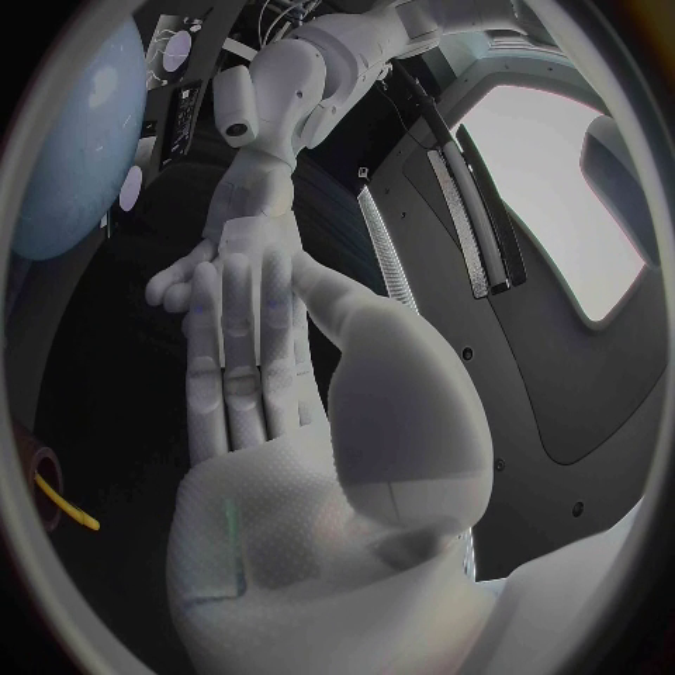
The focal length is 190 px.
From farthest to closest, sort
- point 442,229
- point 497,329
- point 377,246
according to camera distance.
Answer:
point 377,246, point 442,229, point 497,329

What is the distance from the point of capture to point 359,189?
2.46 meters

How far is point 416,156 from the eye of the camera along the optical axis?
5.802ft

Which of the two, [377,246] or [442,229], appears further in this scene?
[377,246]

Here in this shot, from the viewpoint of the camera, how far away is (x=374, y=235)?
6.734 ft

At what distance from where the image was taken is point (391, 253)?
72.92 inches

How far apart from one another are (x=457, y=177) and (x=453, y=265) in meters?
1.19

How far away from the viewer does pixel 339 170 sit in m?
2.23

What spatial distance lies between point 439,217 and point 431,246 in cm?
26.2

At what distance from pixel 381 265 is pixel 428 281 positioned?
1.794 ft

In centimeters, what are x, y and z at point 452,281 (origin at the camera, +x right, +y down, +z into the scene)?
(97.8, -35.9, 133.0)

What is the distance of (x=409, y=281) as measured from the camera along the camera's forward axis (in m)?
1.65

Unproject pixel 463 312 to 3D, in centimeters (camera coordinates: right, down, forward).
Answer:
(100.1, -14.7, 123.0)

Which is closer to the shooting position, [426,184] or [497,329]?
[497,329]

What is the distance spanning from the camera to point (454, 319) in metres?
1.28

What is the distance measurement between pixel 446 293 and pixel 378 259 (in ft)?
2.65

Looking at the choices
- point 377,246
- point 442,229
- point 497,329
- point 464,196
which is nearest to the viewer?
point 464,196

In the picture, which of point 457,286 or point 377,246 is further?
point 377,246

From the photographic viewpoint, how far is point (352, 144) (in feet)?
6.66

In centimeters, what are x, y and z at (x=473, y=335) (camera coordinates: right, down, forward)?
(102.8, -0.9, 114.9)

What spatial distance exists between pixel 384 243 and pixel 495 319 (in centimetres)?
129.1

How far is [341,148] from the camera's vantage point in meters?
2.04

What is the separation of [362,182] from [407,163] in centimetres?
73.4
